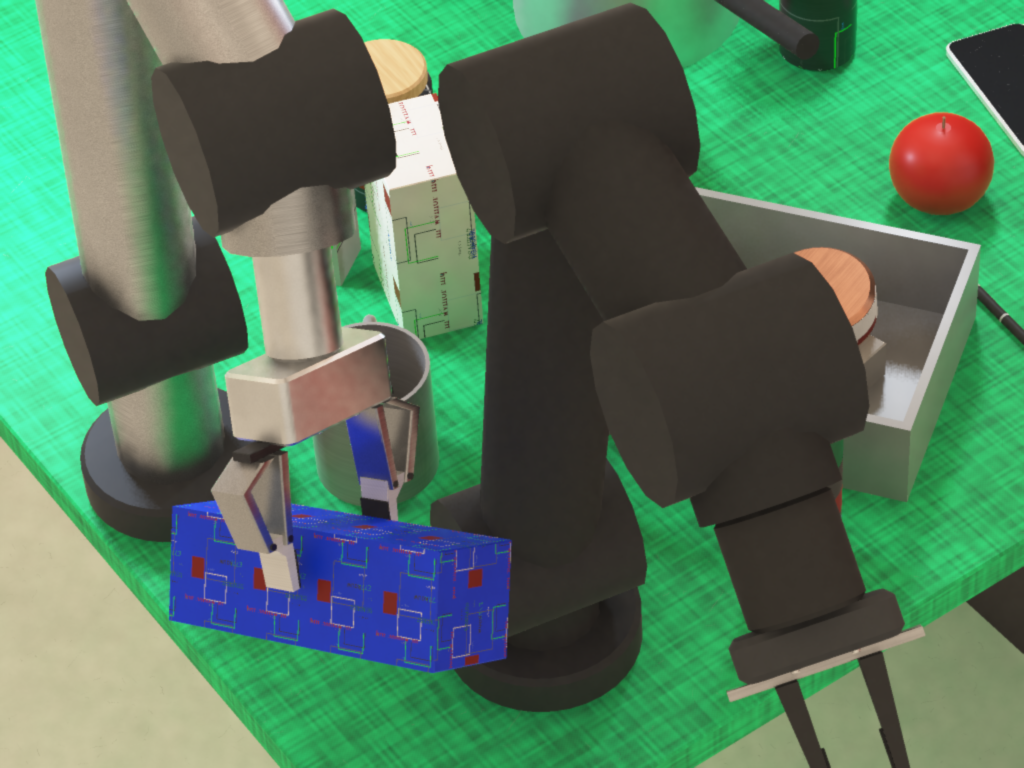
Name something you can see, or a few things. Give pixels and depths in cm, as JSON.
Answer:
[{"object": "box", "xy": [424, 228], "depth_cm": 241.9}]

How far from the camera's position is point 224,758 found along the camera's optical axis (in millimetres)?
3426

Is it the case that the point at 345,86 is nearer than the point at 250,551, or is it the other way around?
the point at 345,86

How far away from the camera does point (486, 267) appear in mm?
2550

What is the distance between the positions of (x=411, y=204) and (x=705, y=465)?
740 mm

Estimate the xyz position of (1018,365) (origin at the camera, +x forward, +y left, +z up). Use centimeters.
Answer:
(244.5, -38.0, 1.4)

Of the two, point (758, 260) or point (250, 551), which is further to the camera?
point (758, 260)

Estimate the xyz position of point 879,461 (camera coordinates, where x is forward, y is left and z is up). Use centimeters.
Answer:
(233.4, -26.3, -5.6)

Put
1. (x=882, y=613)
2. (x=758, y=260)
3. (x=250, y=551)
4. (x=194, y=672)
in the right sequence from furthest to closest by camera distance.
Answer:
(x=194, y=672)
(x=758, y=260)
(x=250, y=551)
(x=882, y=613)

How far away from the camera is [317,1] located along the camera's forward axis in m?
2.792

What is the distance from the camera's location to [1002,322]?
2.471 m

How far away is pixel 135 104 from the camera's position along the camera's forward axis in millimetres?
2079

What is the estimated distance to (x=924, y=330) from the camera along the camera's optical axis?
2.471 meters

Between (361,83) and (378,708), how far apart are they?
0.552m

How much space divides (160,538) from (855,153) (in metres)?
0.663

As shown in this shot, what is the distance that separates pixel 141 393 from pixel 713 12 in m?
0.661

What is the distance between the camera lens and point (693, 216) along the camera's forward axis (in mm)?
1762

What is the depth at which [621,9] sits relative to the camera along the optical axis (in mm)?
1833
